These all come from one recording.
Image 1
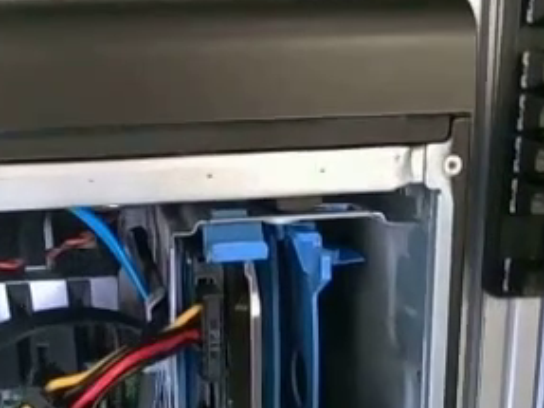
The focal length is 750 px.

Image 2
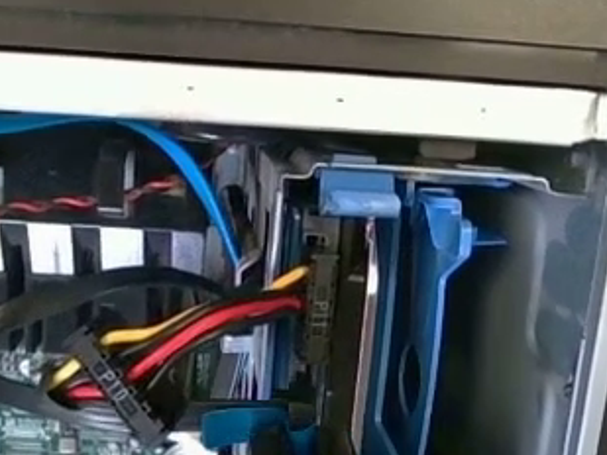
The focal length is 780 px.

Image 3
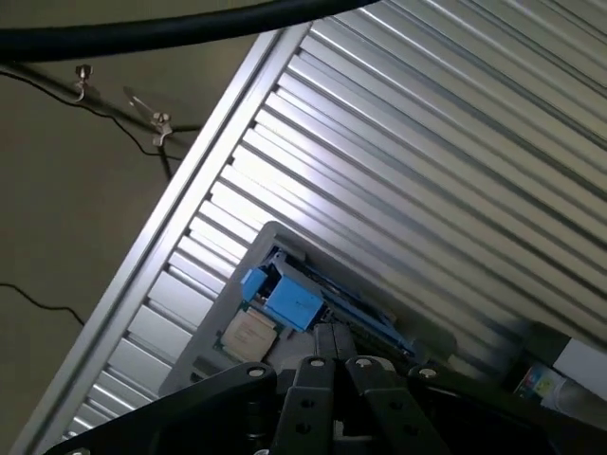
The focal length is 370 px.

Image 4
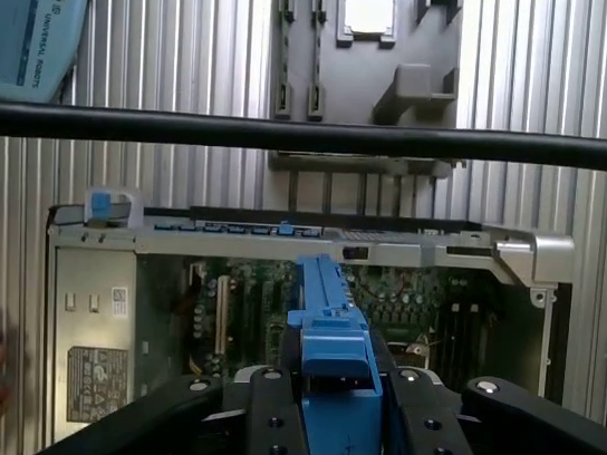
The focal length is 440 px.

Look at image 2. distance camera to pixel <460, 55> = 5.9in
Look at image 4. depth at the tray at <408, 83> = 13.9in
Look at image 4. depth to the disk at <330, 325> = 5.0in
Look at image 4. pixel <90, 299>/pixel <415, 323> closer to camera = Pixel <90, 299>
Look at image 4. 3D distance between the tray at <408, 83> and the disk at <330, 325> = 11.0in
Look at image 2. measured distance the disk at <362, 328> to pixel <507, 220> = 2.3in
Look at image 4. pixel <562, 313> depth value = 13.5in
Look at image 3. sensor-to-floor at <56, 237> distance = 48.9in
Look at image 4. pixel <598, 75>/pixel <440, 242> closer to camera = Pixel <440, 242>
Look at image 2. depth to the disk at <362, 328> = 7.0in
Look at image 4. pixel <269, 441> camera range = 3.1in
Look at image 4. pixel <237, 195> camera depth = 19.9in
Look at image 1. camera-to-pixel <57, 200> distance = 6.9in
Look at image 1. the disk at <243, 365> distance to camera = 8.4in
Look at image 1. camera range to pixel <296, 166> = 7.4in
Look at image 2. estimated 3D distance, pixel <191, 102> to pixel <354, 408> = 3.3in
